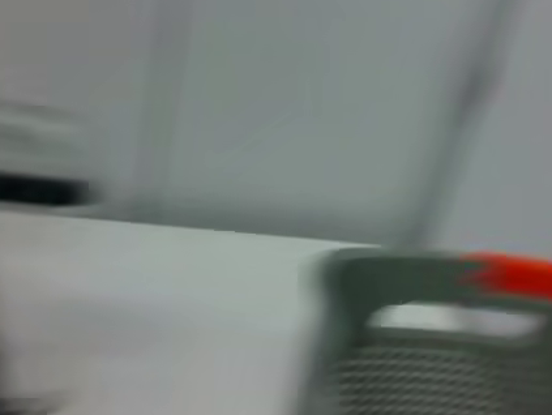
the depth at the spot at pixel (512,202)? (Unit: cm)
75.8 cm or so.
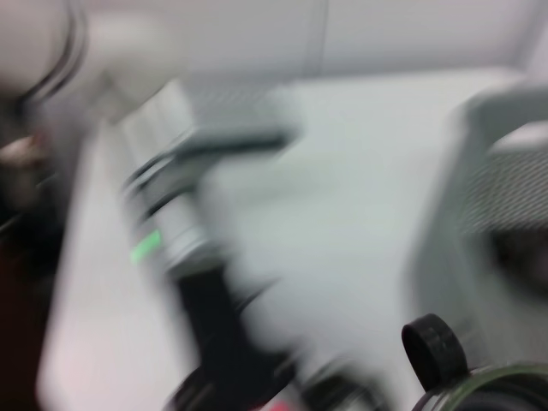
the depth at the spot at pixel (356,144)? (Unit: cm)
65.8 cm or so.
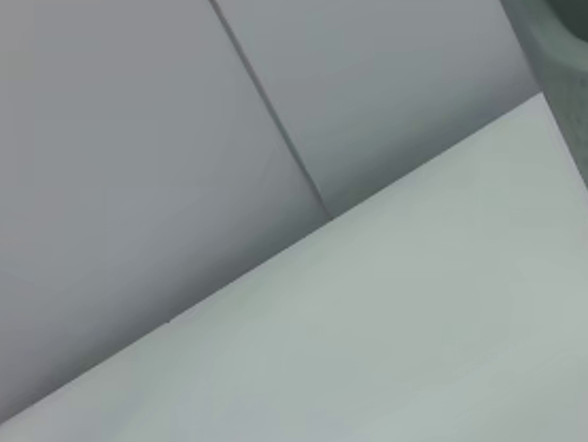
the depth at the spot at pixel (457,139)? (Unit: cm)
89.6 cm or so.
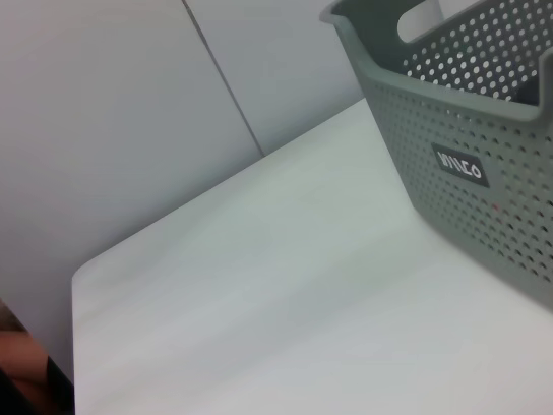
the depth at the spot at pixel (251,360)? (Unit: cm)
48.7 cm or so.
